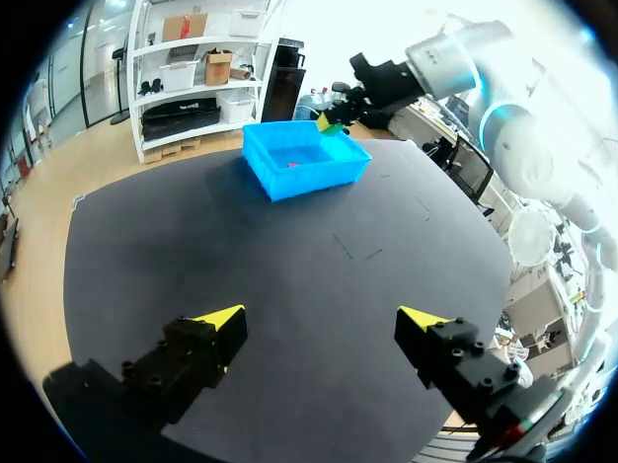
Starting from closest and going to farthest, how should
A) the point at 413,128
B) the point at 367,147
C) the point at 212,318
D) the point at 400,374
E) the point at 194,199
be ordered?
the point at 212,318, the point at 400,374, the point at 194,199, the point at 367,147, the point at 413,128

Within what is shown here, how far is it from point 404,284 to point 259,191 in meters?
0.30

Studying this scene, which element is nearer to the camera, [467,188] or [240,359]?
[240,359]

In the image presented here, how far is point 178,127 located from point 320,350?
1821 mm

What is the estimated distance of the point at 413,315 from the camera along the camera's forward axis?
0.09m

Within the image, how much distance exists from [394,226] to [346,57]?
2514 mm

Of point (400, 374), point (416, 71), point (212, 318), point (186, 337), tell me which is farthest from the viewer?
point (400, 374)

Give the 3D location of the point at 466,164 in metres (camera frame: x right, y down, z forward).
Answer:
(1.291, -0.565, 1.290)

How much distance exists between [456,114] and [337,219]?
270.9cm

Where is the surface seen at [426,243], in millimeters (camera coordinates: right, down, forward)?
(254, 25, 398)

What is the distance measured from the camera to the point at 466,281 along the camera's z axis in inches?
14.16

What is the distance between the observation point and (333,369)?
212 millimetres

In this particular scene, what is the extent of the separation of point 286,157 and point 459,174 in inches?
64.38

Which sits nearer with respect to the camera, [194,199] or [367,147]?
[194,199]

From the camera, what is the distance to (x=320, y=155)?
482 mm

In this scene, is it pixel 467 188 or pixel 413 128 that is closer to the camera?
pixel 467 188

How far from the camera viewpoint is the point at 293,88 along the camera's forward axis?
1.68 metres

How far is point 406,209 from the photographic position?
0.45 meters

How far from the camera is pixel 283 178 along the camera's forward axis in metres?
0.32

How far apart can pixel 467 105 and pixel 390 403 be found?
2942 millimetres

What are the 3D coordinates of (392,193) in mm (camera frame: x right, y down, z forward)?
(202, -92, 472)

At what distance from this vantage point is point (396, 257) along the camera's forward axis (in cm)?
34.9

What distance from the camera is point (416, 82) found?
19.9 cm
